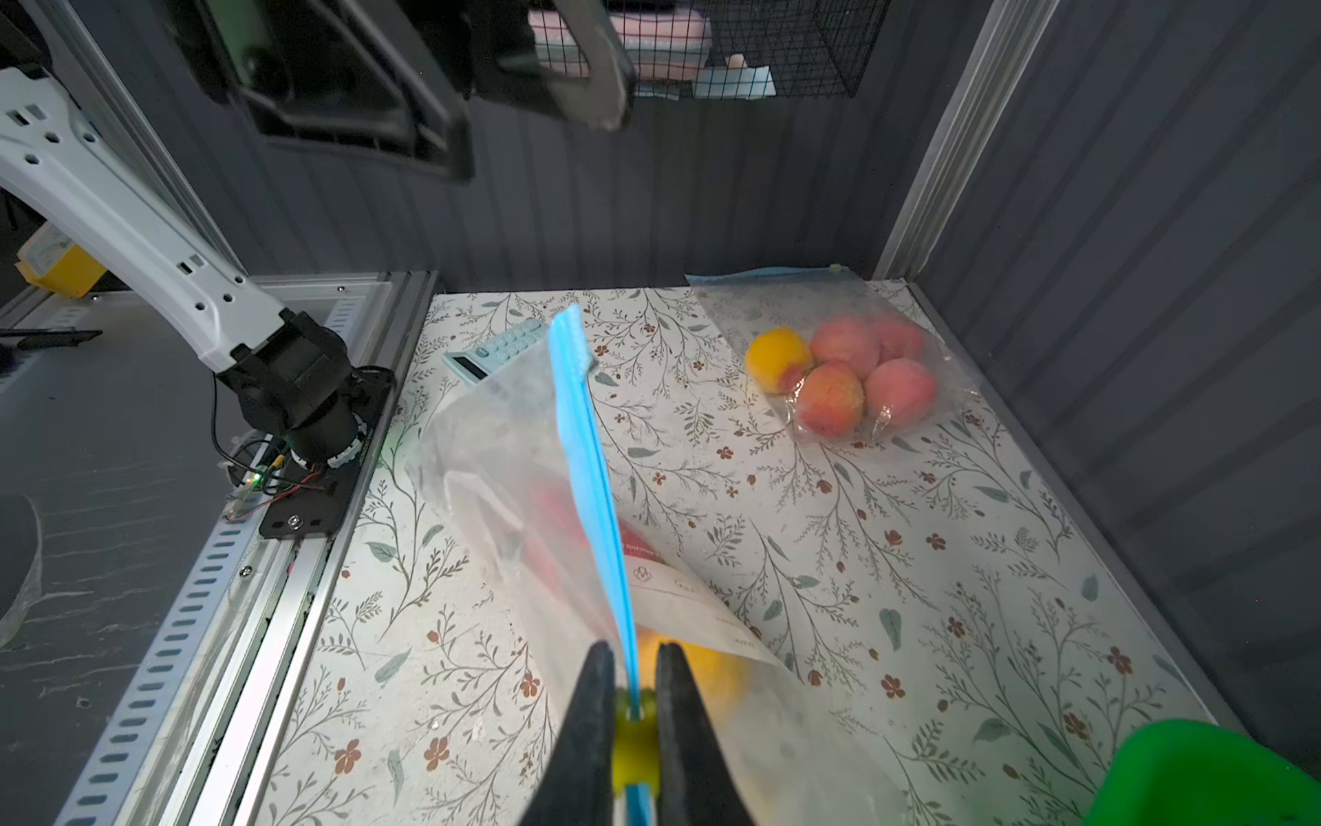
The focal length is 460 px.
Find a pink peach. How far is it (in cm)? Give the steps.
Location: (901, 383)
Edge pixels: (896, 358), (907, 426)
Size in the image = √((907 - 896)² + (426 - 358)²) = 69 px
Real size ≈ 6.8 cm
Depth = focal length × real size / size in the image = 460 × 6.8 / 69 = 45.3 cm
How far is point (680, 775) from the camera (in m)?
0.06
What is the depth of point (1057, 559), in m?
0.43
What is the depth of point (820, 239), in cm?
71.8
